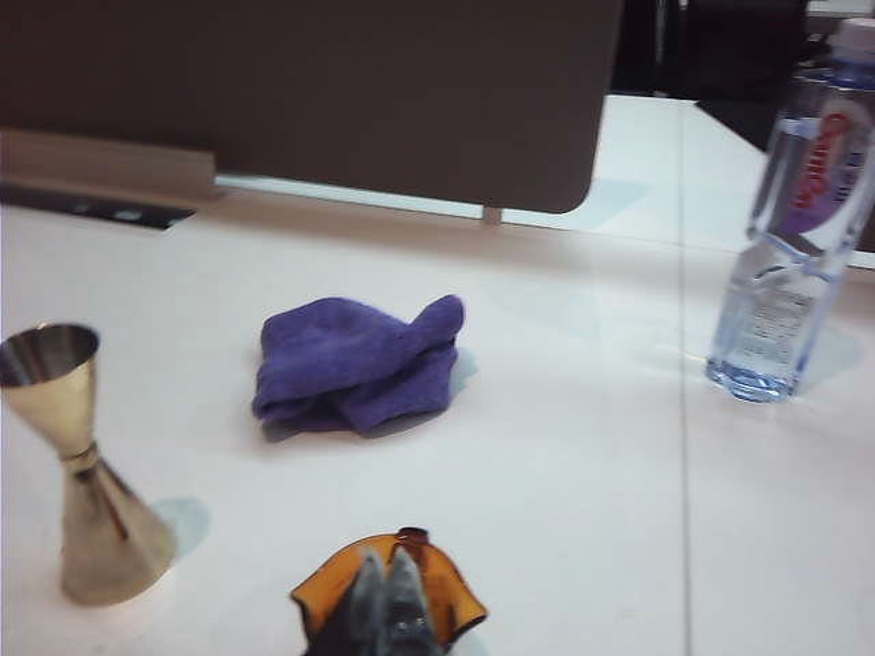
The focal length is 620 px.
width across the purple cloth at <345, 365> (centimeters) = 12.3
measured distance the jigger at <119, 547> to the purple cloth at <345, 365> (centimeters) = 15.0
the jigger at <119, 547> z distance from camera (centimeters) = 29.1
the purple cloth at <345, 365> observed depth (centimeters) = 38.0
